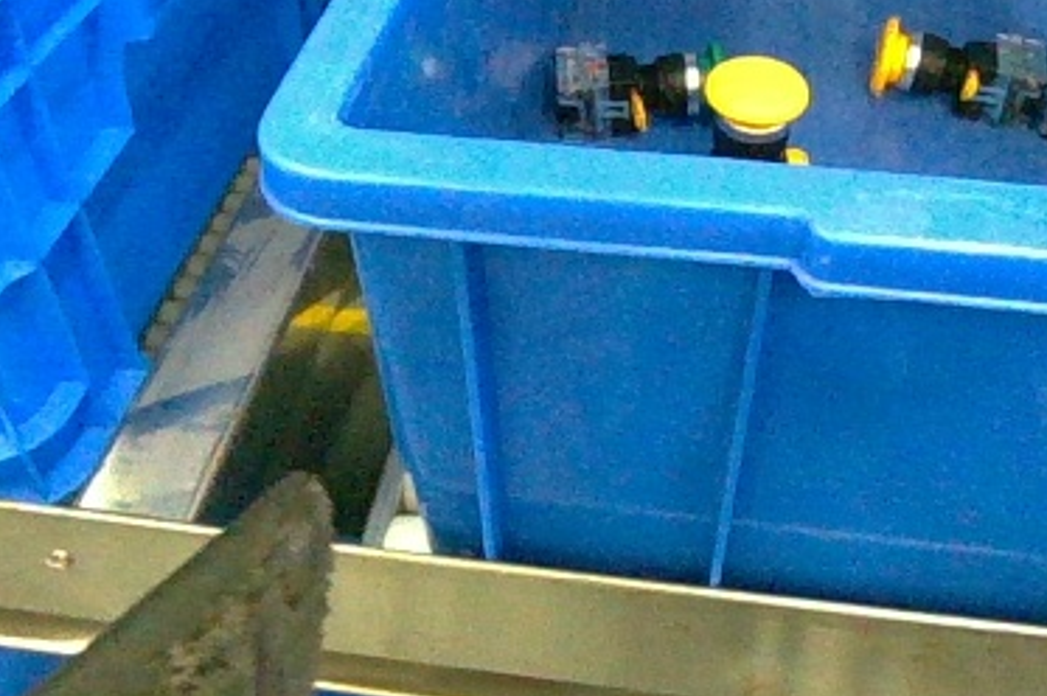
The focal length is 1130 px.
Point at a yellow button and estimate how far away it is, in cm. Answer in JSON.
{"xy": [756, 91], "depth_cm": 43.1}
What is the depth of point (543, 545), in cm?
32.5
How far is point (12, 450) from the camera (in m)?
0.326
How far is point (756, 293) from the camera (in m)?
0.234
